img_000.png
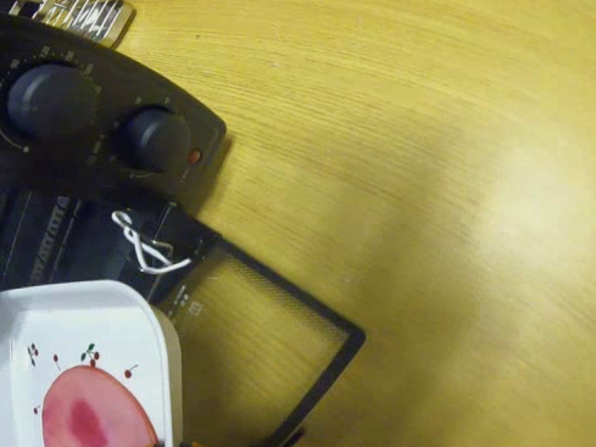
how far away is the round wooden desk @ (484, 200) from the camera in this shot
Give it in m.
Close to 0.219 meters.

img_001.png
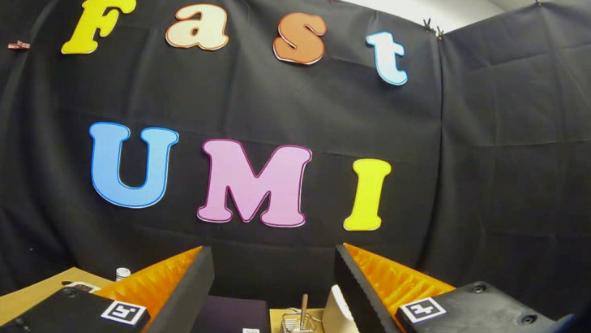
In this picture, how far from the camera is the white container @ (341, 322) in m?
0.503 meters or so.

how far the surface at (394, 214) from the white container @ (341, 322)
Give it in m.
Around 0.542 meters, point to point.

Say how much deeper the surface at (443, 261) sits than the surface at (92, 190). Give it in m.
Just about 0.192 meters.

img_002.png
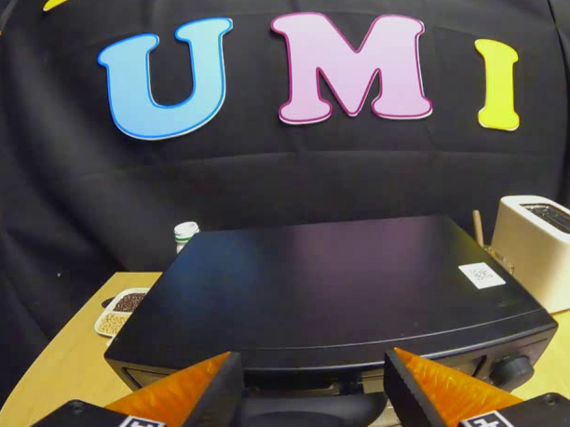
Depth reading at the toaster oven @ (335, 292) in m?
Somewhere near 0.212 meters.

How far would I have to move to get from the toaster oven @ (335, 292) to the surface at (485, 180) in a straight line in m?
It comes to 0.690 meters.

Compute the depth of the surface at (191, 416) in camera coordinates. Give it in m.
About 0.079 meters from the camera.

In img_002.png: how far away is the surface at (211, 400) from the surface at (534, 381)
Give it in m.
They're about 0.374 meters apart.

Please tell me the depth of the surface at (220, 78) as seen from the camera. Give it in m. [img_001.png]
0.833 meters or so.

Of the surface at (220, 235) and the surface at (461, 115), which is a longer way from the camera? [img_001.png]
Farther: the surface at (461, 115)

